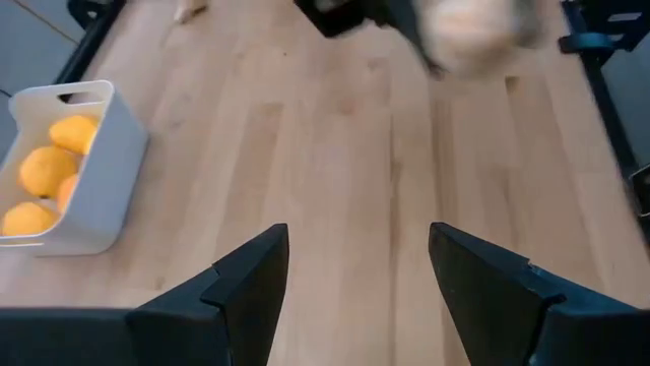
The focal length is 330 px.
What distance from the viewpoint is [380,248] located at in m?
0.332

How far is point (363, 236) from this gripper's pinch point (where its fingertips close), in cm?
23.4

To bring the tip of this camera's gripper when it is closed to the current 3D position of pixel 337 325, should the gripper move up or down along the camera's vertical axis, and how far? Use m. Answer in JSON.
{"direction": "down", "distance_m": 0.110}

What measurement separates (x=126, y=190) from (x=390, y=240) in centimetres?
31.6

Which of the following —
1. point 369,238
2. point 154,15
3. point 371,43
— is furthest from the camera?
point 154,15

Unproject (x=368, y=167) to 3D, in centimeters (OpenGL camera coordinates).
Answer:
(4.6, 2.2, -37.8)

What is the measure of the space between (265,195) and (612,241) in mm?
349

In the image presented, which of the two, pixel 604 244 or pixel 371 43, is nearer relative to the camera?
pixel 604 244

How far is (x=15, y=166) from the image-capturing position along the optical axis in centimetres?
38.7

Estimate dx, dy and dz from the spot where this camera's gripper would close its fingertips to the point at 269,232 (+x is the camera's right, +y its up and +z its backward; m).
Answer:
(-0.028, 0.005, 0.010)

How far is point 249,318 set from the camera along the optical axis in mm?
72

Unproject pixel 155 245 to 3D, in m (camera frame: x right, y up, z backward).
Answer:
(-0.193, -0.067, -0.368)

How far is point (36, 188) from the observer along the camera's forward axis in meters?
0.380

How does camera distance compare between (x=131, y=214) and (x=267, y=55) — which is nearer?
(x=131, y=214)

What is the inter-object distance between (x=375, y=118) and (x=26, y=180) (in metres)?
0.418

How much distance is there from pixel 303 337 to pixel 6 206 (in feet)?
1.217

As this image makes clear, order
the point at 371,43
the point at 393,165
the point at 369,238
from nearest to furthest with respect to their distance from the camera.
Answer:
the point at 369,238
the point at 393,165
the point at 371,43

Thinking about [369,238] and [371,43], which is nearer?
[369,238]

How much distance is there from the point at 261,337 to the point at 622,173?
40.7 centimetres

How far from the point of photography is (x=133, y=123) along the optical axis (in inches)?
16.16

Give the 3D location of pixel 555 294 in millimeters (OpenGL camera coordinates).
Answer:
(42, -20, -61)

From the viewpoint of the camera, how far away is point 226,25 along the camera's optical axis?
0.535 metres

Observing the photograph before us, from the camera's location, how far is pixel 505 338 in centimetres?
6.7

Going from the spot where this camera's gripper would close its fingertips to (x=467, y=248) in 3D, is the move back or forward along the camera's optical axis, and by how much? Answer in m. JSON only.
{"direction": "back", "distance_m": 0.026}

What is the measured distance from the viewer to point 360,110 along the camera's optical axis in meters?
0.418

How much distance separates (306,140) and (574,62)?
13.70 inches

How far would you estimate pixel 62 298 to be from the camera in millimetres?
355
